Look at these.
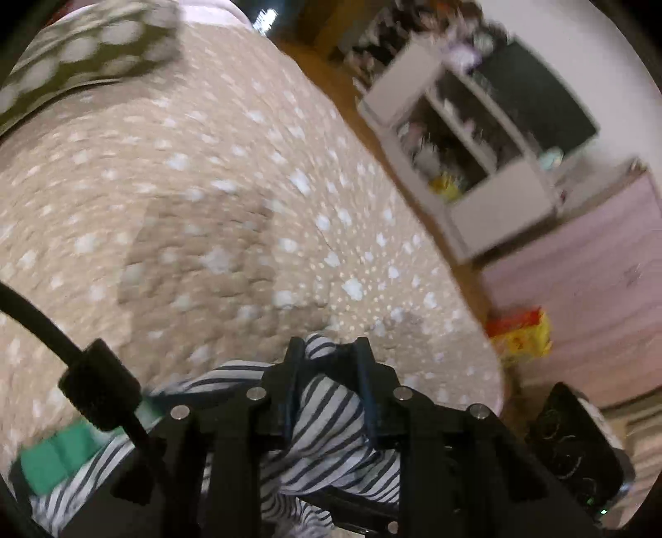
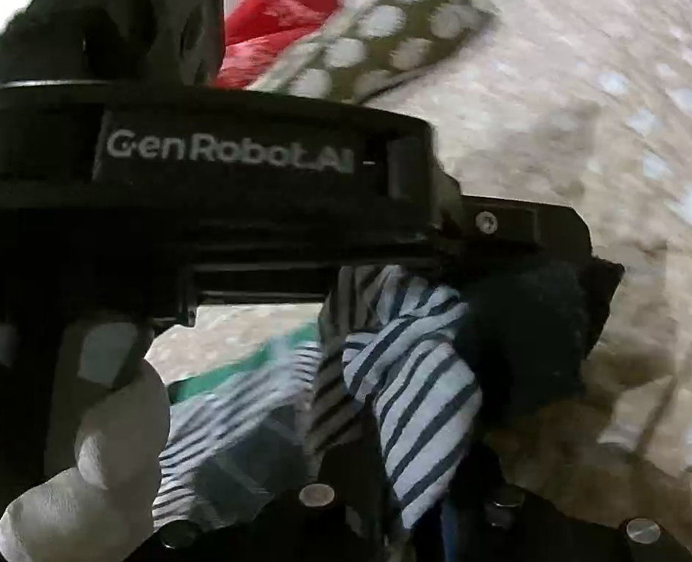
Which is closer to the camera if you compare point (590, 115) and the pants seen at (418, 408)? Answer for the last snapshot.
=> The pants seen at (418, 408).
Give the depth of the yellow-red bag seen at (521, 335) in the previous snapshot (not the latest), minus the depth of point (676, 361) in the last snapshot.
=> 34.1 inches.
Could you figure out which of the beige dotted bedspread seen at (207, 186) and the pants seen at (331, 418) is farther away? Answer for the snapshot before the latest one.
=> The beige dotted bedspread.
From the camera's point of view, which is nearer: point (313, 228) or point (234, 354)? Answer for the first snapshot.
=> Point (234, 354).
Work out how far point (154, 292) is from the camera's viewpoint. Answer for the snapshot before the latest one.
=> About 4.8 inches.
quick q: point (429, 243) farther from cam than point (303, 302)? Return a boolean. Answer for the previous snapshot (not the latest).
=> True
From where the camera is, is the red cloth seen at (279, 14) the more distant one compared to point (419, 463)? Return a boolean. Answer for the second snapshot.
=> True
